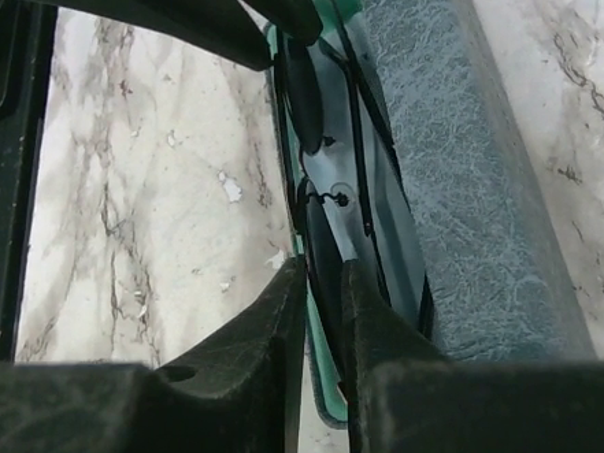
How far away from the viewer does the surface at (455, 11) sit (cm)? Approximately 9.4 cm.
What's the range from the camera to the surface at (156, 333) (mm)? Approximately 243 mm.
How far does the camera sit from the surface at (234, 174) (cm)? Approximately 23.7 cm.
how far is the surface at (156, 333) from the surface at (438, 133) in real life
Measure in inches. Approximately 7.3 in.
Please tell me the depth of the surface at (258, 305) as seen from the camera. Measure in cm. Approximately 10.8 cm.
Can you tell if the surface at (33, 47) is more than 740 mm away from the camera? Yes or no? No.
